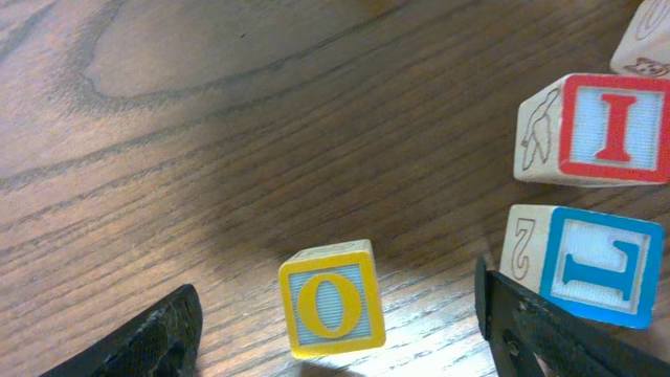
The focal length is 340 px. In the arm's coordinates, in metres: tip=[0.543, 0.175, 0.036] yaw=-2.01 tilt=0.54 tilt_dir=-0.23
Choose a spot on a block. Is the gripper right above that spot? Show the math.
Block: at (329, 288)
Spot straight below the gripper: (334, 305)
Error right in the image ≈ -0.001 m
Error up in the image ≈ 0.005 m
Image right, in the arm's axes = (cos(yaw), sin(yaw)) = (cos(-2.01), sin(-2.01)) = (-0.425, -0.905)
Image up, in the arm's axes = (-sin(yaw), cos(yaw)) = (0.905, -0.425)
Move = error right × image right + error up × image up = -0.001 × (-0.425, -0.905) + 0.005 × (0.905, -0.425) = (0.005, -0.001) m
New position = tip + move = (0.543, 0.175) + (0.005, -0.001) = (0.548, 0.174) m
Distance to move = √(0.005² + (-0.001)²) = 0.005 m
Lined up (within 0.02 m)? 0.005 < 0.02, so yes
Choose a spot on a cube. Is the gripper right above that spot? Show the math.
Cube: at (594, 122)
Spot straight below the gripper: (334, 305)
Error right in the image ≈ 0.076 m
Error up in the image ≈ 0.055 m
Image right, in the arm's axes = (cos(yaw), sin(yaw)) = (cos(-2.01), sin(-2.01)) = (-0.425, -0.905)
Image up, in the arm's axes = (-sin(yaw), cos(yaw)) = (0.905, -0.425)
Move = error right × image right + error up × image up = 0.076 × (-0.425, -0.905) + 0.055 × (0.905, -0.425) = (0.017, -0.092) m
New position = tip + move = (0.543, 0.175) + (0.017, -0.092) = (0.560, 0.083) m
Distance to move = √(0.017² + (-0.092)²) = 0.094 m
Lined up (within 0.02 m)? 0.094 ≥ 0.02, so no
